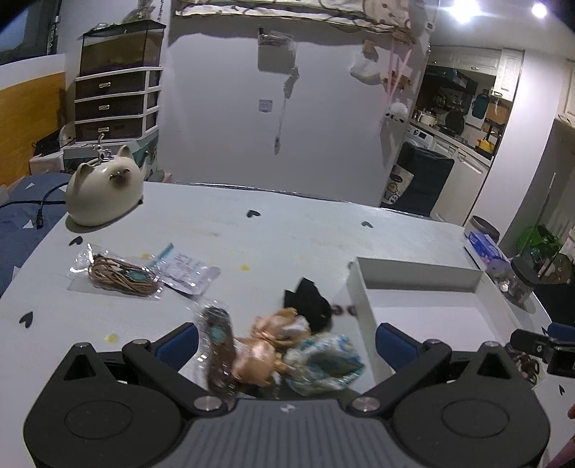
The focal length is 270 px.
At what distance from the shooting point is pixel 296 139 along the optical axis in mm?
1119

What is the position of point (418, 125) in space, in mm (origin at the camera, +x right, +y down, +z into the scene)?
(1505, -1570, 2493)

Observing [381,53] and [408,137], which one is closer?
[381,53]

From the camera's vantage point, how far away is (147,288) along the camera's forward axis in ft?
1.090

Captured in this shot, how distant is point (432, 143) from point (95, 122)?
2831 millimetres

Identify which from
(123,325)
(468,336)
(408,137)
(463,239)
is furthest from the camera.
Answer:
(408,137)

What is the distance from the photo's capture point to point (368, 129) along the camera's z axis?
1.094 meters

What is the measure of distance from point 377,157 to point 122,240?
1.172m

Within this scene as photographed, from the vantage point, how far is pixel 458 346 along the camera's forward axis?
352 millimetres

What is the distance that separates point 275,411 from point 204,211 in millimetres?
508

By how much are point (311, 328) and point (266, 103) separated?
102.5cm

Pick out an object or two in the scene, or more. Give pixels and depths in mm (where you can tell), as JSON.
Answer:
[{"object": "tan ribbon scrunchie", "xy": [262, 346], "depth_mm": 270}, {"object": "counter", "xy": [288, 234], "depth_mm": 506}, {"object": "flat labelled packet", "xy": [187, 270], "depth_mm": 372}, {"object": "bagged dark hair tie", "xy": [216, 338]}, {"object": "cat-shaped ceramic pot", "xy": [104, 198], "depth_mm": 397}]

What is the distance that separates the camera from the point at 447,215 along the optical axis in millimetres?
2133

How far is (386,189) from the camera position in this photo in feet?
4.504

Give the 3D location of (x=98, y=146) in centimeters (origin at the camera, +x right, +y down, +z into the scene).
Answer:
(-34.9, -21.6, 37.1)

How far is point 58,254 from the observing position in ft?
1.122

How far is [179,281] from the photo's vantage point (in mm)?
356

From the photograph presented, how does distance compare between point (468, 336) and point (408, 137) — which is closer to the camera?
point (468, 336)
